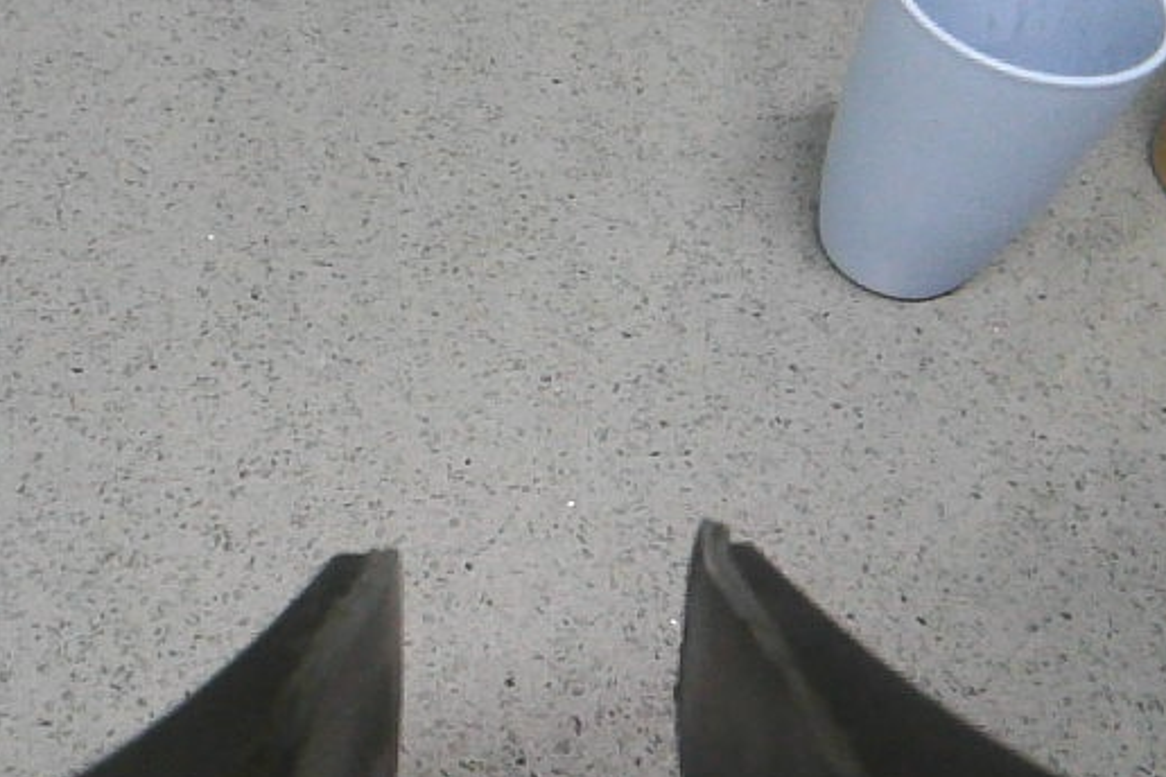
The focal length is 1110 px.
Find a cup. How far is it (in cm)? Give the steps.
Location: (1020, 25)
Opposite edges: (868, 14), (1064, 174)
Size in pixels = √((1064 - 868)² + (174 - 14)²) = 253 px
Actual size ≈ 7.0 cm
Distance from the camera = focal length × actual size / size in pixels = 1110 × 7.0 / 253 = 30.7 cm
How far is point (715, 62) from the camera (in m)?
0.431
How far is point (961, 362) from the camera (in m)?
0.358
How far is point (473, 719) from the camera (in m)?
0.278
